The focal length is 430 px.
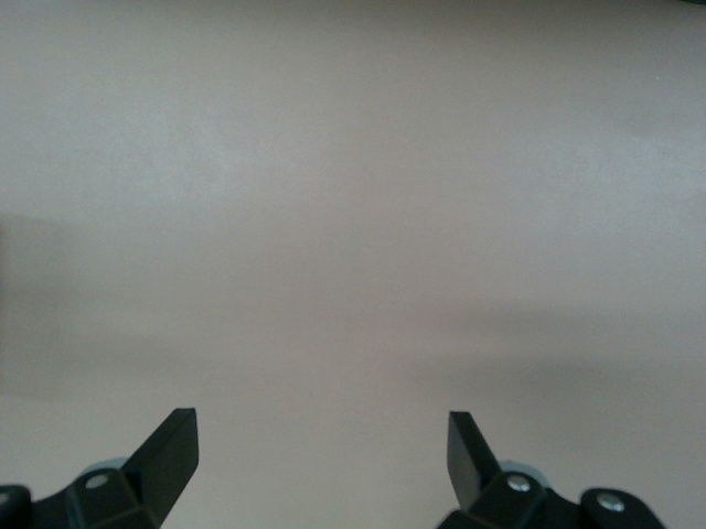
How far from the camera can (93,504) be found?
0.321ft

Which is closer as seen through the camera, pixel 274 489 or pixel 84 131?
pixel 84 131

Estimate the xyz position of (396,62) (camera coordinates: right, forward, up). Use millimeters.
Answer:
(51, 533, 256)

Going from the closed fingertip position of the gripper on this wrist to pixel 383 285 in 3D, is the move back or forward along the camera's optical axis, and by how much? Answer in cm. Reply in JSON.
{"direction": "forward", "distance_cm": 40.3}

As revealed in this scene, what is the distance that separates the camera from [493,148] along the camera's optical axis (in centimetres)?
54.3

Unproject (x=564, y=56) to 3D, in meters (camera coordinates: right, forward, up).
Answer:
(0.260, 0.528, 0.262)

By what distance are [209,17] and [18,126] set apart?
28.7cm

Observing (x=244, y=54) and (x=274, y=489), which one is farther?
(x=274, y=489)

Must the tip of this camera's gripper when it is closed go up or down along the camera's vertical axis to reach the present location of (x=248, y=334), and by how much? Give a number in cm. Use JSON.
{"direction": "down", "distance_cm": 3.3}

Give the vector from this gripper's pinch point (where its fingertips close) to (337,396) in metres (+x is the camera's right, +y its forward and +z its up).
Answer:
(-0.015, 0.422, -0.119)

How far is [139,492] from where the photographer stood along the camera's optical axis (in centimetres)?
11.3

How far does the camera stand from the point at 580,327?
569 millimetres

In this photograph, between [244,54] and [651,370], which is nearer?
[244,54]

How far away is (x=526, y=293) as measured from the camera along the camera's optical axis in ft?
1.852

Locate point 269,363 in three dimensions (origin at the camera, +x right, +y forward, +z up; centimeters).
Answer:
(-11.7, 58.2, -13.2)

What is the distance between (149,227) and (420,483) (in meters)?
0.512

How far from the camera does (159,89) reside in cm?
54.2

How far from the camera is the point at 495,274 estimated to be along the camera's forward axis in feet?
1.844

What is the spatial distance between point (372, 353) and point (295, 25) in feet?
1.419

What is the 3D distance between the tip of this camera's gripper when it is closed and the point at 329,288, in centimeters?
40.6

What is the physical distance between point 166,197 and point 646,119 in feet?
2.054

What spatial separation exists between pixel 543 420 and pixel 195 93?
636mm

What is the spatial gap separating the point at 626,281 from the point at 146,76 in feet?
2.226

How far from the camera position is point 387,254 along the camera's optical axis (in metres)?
0.562

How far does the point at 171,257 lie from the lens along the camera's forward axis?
567 millimetres
